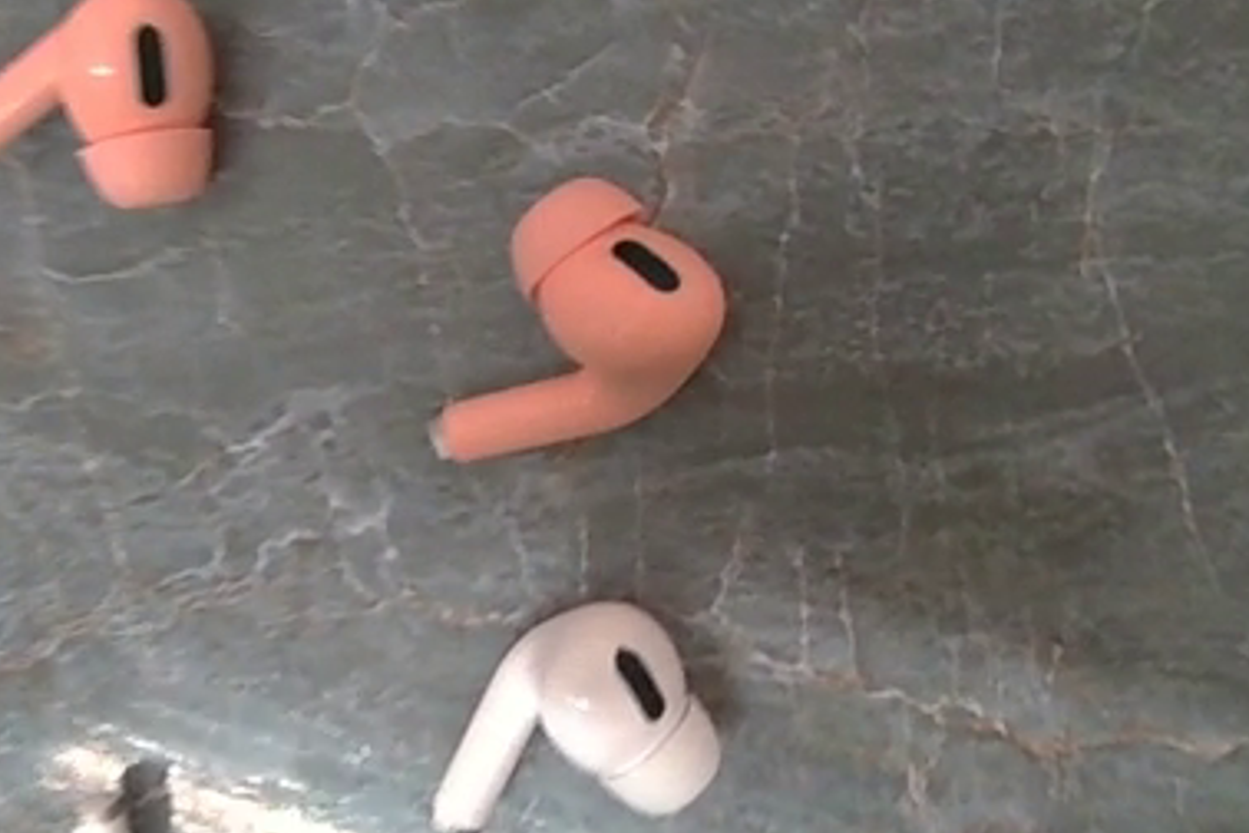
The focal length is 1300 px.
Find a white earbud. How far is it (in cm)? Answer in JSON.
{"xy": [593, 715], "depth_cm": 12.2}
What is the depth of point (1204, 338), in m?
0.113
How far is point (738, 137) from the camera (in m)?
0.122
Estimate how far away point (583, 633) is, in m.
0.124
